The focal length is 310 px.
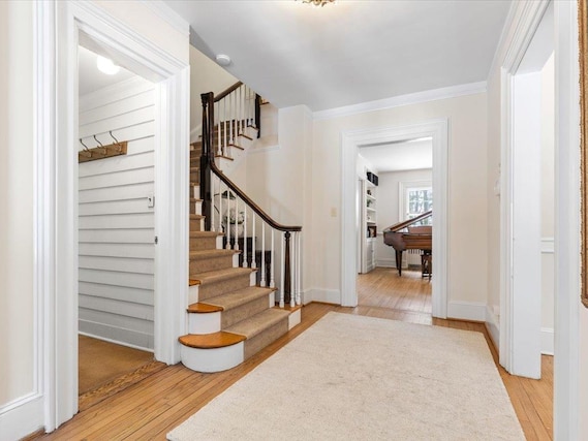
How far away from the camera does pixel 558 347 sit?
1.22 meters

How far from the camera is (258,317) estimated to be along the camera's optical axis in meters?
2.69

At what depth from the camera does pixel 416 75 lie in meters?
3.16

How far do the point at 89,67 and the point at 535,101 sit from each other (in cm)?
358

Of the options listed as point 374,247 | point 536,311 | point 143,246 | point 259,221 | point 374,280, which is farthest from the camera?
point 374,247

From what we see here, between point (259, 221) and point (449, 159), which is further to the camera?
point (259, 221)

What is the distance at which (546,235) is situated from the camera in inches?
99.0

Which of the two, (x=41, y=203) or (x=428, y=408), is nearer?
(x=41, y=203)

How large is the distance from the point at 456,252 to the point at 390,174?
203 inches

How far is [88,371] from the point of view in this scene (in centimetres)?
213

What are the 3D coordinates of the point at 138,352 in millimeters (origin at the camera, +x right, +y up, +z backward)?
(-1284, -1094, -2487)

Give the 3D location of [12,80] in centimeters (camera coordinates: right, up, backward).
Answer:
(-130, 65, -137)

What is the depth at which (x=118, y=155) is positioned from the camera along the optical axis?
8.88 ft

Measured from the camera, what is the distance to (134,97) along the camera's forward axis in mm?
2713

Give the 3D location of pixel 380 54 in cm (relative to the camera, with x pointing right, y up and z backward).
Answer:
(76, 146, -275)

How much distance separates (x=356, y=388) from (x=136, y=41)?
2563 mm

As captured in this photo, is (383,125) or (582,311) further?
(383,125)

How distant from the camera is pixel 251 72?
3043 millimetres

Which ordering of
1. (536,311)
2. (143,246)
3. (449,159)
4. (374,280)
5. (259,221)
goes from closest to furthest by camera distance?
(536,311)
(143,246)
(449,159)
(259,221)
(374,280)

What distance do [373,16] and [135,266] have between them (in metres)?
2.69

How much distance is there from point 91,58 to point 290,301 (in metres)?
2.94

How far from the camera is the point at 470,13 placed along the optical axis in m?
2.22

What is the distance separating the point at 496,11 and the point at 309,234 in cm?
275
